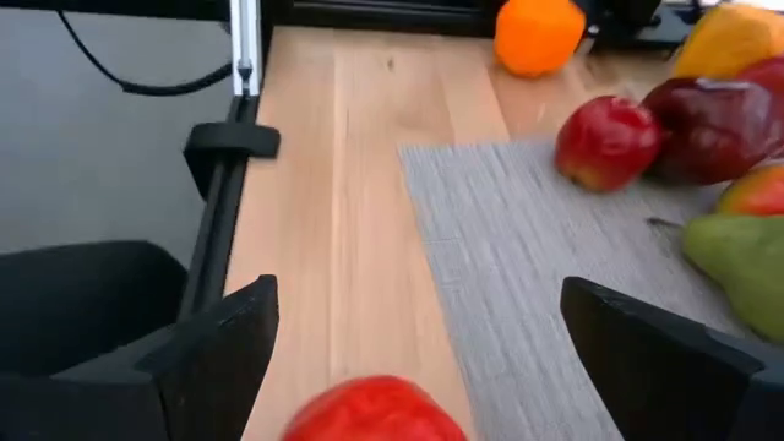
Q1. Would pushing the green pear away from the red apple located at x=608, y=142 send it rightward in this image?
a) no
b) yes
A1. b) yes

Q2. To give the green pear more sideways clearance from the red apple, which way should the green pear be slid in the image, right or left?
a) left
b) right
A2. b) right

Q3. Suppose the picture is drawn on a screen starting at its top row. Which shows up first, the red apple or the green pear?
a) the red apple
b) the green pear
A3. a) the red apple

